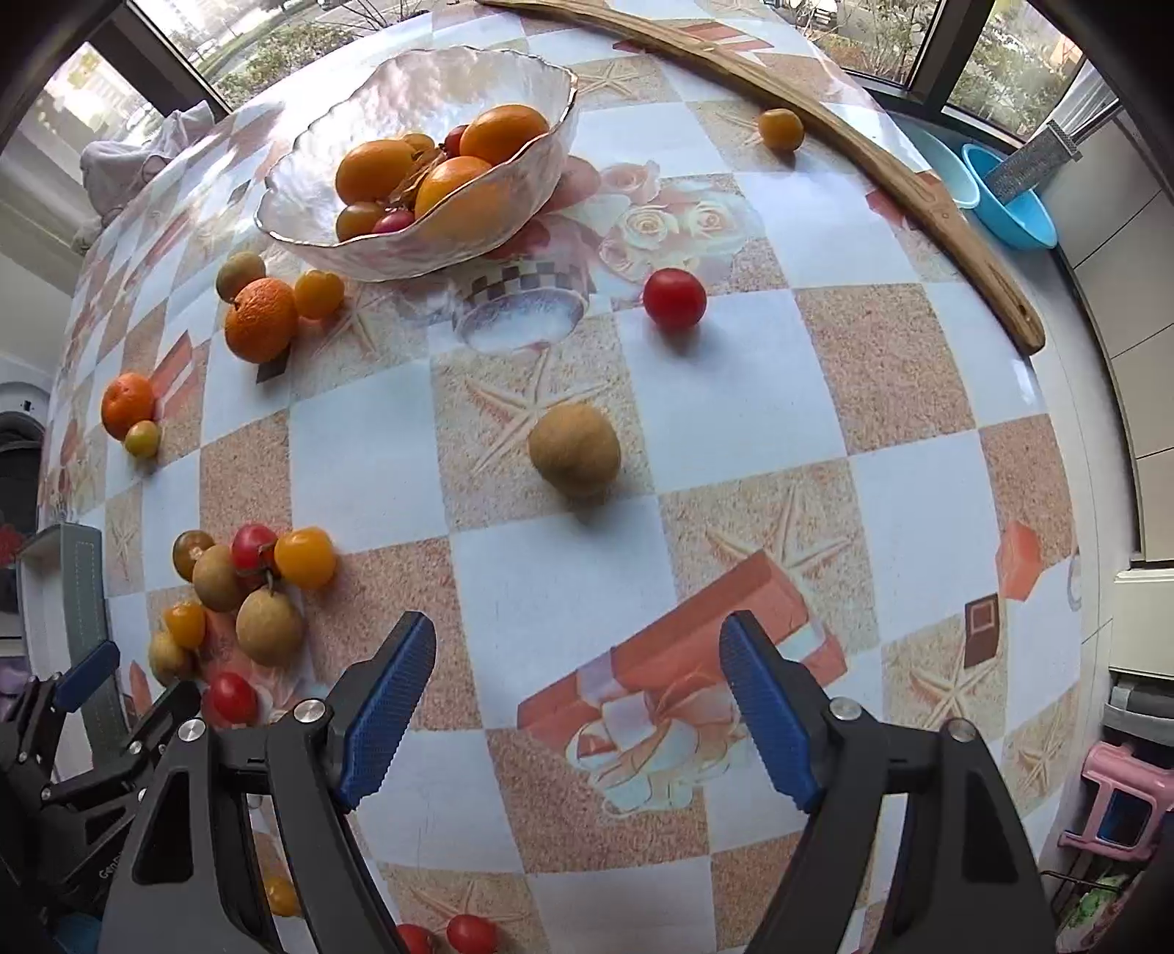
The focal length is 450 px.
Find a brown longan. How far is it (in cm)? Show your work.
Position in the image: (575, 453)
Edges: (539, 418), (616, 480)
Apparent span = √((616 - 539)² + (480 - 418)²) = 99 px
Physical span ≈ 2.7 cm
Depth = focal length × physical span / apparent span = 450 × 2.7 / 99 = 12.3 cm
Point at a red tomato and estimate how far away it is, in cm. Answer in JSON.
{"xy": [673, 299], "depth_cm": 12.7}
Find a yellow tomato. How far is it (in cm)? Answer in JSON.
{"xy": [318, 293], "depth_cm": 14.3}
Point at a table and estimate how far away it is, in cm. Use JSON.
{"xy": [735, 352], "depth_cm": 13.7}
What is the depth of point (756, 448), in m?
0.132
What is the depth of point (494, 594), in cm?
13.6
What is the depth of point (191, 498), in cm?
15.9
